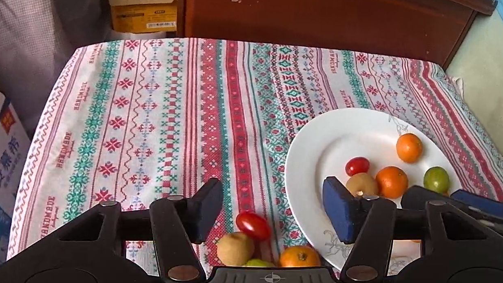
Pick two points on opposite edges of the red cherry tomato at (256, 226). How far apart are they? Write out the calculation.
Actual size ≈ 3.1 cm
Opposite edges: (236, 216), (271, 235)
Size in the image = √((271 − 236)² + (235 − 216)²) = 40 px
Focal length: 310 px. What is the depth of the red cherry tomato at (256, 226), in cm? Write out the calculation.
Depth = focal length × actual size / size in the image = 310 × 3.1 / 40 = 24.0 cm
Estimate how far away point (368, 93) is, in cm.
39.2
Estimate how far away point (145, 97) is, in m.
0.310
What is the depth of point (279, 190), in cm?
26.7
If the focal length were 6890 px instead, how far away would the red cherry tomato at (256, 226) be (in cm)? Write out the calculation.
Depth = focal length × actual size / size in the image = 6890 × 3.1 / 40 = 534.0 cm
